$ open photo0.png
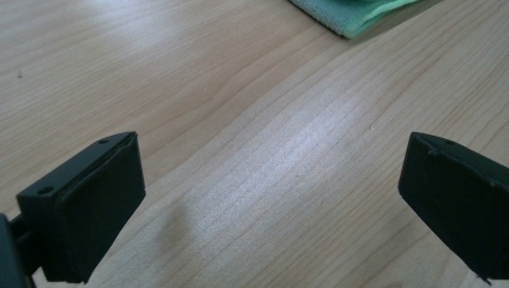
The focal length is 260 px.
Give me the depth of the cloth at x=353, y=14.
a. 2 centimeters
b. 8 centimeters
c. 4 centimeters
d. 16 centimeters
d

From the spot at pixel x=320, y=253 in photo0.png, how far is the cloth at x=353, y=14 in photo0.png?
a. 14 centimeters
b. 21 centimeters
a

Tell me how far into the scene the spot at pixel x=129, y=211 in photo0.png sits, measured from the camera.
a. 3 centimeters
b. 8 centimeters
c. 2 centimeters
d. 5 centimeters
b

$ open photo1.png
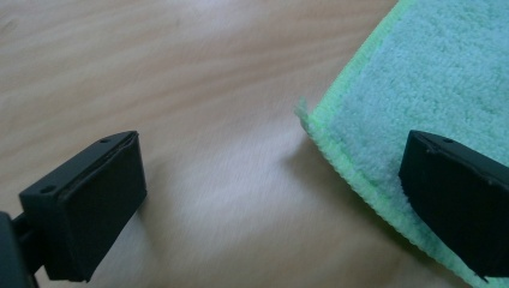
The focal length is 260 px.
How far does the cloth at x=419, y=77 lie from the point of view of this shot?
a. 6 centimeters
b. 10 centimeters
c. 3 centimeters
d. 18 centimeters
b

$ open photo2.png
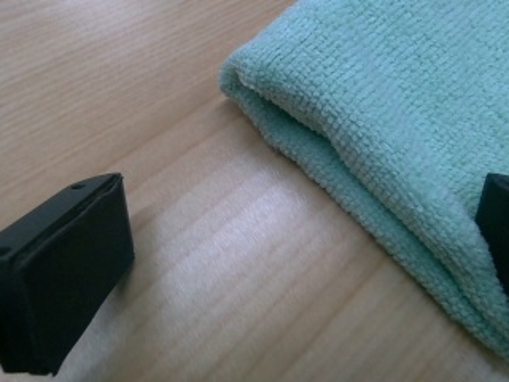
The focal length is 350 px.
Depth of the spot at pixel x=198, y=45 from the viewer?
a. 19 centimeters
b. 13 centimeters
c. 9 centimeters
b

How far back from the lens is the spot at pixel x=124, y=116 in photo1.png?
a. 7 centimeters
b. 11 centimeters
b

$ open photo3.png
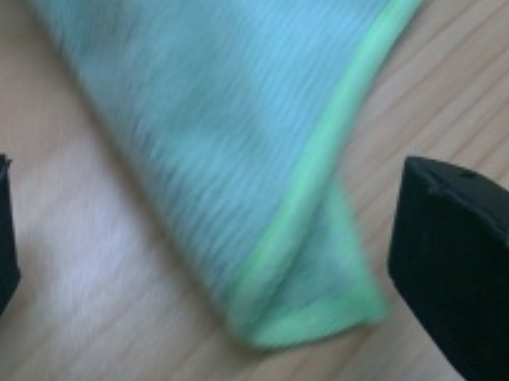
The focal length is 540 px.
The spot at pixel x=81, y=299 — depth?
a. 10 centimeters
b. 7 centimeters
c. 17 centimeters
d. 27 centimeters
a

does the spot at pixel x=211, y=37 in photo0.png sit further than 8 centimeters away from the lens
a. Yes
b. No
a

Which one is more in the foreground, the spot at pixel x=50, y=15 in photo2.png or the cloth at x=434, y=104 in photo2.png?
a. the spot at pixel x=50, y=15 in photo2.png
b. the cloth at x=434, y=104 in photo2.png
b

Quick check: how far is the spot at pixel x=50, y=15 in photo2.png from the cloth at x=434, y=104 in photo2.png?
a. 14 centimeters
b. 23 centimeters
a

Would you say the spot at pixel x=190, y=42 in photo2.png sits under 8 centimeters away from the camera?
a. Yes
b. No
b

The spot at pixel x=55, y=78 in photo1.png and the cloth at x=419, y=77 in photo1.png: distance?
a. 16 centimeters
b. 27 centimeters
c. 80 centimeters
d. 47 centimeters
a

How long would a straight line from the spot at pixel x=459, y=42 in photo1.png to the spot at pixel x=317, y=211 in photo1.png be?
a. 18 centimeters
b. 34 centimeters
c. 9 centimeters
c

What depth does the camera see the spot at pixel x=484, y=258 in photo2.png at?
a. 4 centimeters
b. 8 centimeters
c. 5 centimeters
b

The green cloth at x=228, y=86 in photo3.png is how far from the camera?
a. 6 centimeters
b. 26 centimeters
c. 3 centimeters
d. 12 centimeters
d

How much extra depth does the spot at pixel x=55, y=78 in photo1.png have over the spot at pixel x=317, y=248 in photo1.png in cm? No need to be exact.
3 centimeters

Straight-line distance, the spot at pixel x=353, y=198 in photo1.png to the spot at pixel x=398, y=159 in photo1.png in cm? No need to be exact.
2 centimeters

